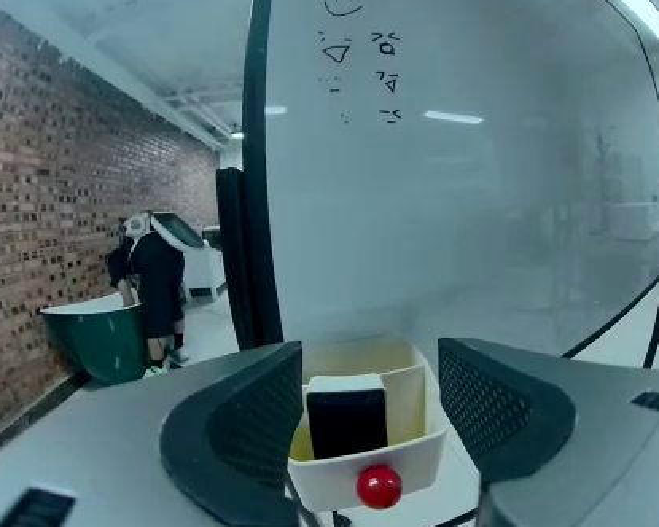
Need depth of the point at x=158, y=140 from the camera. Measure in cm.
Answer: 259.1 centimeters
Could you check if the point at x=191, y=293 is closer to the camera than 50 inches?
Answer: no
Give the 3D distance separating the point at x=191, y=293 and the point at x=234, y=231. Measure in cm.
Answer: 339.7 centimeters
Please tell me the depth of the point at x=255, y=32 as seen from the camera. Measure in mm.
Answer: 167 millimeters
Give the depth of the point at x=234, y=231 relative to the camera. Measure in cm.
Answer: 19.9 centimeters
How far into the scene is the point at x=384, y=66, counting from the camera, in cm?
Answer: 18.2 centimeters
